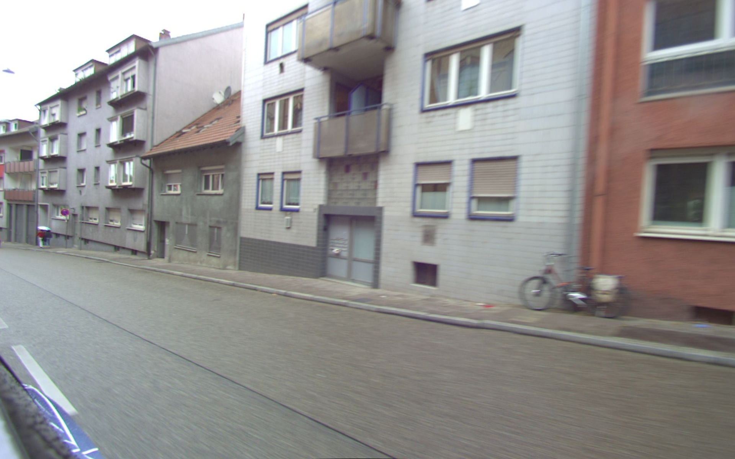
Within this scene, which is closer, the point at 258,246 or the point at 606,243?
the point at 606,243

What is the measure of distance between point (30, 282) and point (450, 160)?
13.3m

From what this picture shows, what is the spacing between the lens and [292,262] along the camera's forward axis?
13122 mm

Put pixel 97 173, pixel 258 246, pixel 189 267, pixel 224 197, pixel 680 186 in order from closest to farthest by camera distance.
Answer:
1. pixel 680 186
2. pixel 258 246
3. pixel 224 197
4. pixel 189 267
5. pixel 97 173

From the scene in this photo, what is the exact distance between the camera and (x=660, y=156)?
6683mm

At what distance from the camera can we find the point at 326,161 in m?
12.1

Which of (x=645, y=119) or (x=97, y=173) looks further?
(x=97, y=173)

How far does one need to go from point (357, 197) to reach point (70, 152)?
104 ft

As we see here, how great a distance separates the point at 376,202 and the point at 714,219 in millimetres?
7046

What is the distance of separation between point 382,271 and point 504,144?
14.6 feet

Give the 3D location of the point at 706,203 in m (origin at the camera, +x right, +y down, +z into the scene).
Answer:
(5.69, -0.40, 6.29)

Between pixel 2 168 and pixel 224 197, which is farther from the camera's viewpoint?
pixel 2 168

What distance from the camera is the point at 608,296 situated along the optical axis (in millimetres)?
6628

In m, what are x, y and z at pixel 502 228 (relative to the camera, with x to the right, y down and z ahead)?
(3.08, 0.01, 8.33)

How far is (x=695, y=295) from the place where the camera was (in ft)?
20.4

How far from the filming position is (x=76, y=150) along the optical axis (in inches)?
1201

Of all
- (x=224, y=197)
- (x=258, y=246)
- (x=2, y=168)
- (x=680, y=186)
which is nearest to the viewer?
(x=680, y=186)

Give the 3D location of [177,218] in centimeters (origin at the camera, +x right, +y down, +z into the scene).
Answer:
(-925, -44, 1916)

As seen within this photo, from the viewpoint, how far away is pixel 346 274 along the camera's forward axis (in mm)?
11836

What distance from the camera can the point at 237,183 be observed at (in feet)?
50.7

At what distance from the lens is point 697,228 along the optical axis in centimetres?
636

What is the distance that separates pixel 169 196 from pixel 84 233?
48.1 feet

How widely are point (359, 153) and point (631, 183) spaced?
6460mm
